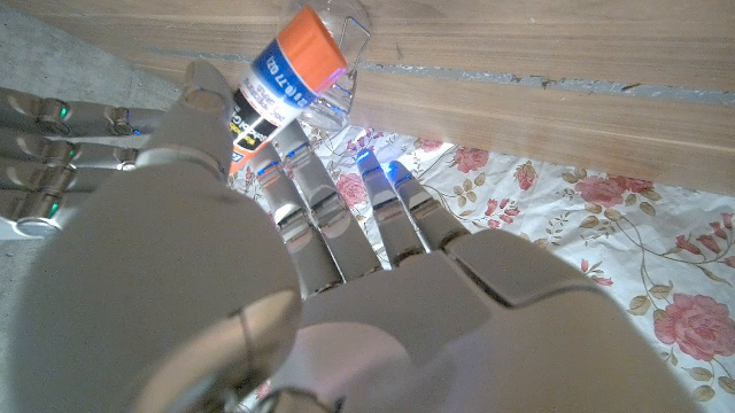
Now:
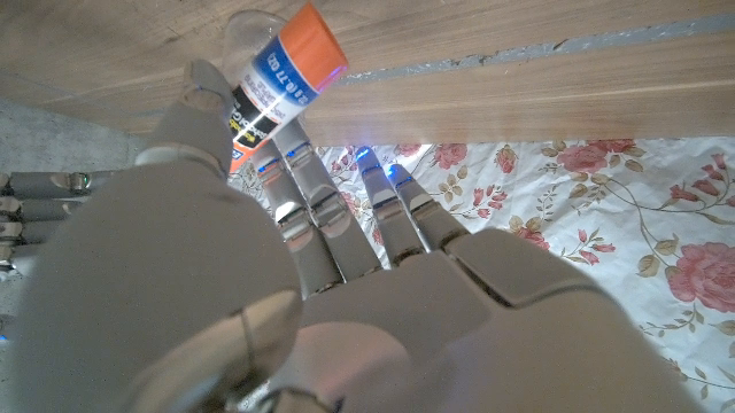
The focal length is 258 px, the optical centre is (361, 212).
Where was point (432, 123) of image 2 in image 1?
[458, 125]
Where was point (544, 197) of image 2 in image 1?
[556, 221]
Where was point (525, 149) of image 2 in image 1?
[546, 170]
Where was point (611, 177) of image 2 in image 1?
[624, 215]
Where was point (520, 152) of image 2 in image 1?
[541, 171]
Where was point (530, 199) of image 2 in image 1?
[541, 219]
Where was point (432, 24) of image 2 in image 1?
[510, 38]
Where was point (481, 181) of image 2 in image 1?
[497, 193]
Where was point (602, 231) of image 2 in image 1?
[604, 264]
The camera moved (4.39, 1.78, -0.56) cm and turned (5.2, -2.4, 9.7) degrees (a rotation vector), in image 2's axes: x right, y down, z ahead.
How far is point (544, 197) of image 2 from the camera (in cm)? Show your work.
In image 1: (556, 221)
Lens distortion: small
Without the rotation = (556, 221) rotated by (-5.2, 2.4, -9.7) degrees = (574, 210)
Shift in x = 574 - 544 = 30 px
Pixels from centre = 574 - 361 = 213 px
Depth = (focal length * move right - pixels from centre * move ahead) / shift = (258 * 4.39 - 213 * (-0.56)) / 30 = (1132.62 - (-119.28)) / 30 = 1251.9 / 30 = 41.7 cm
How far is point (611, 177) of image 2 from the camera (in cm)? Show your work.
In image 1: (624, 215)
Lens distortion: small
Without the rotation = (624, 215) rotated by (-5.2, 2.4, -9.7) degrees = (645, 192)
Shift in x = 645 - 611 = 34 px
Pixels from centre = 645 - 361 = 284 px
Depth = (focal length * move right - pixels from centre * move ahead) / shift = (258 * 4.39 - 284 * (-0.56)) / 34 = (1132.62 - (-159.04)) / 34 = 1291.66 / 34 = 38.0 cm
